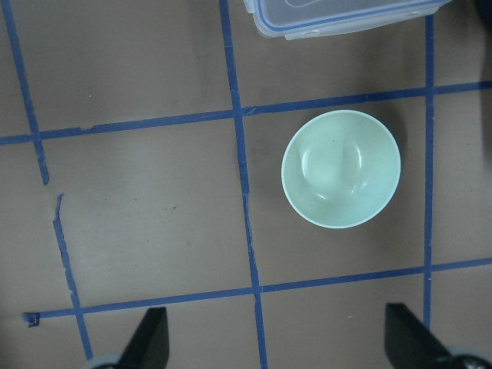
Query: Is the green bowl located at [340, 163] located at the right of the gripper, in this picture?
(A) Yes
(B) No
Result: A
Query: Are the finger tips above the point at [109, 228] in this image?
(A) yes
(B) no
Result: B
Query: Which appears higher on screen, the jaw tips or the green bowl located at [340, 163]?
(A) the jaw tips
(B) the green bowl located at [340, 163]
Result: B
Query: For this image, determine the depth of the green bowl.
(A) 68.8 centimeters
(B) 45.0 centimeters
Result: B
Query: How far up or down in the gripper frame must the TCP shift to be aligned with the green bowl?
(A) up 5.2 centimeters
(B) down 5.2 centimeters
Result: A
